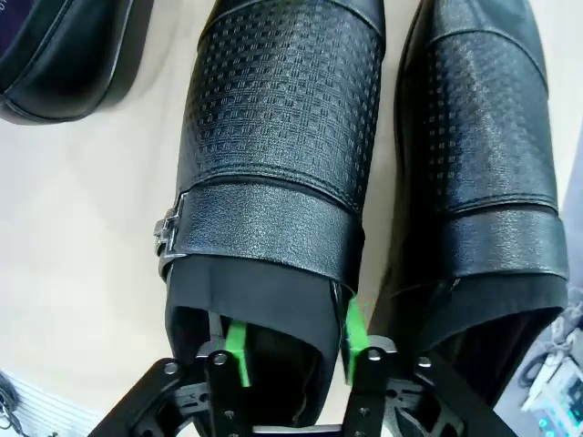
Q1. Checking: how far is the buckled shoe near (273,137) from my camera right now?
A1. around 0.102 metres

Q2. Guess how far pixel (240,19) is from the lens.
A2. around 0.112 metres

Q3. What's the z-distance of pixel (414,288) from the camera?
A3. around 0.126 metres

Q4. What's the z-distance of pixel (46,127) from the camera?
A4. around 0.168 metres

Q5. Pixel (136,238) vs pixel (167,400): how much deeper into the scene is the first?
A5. around 0.111 metres

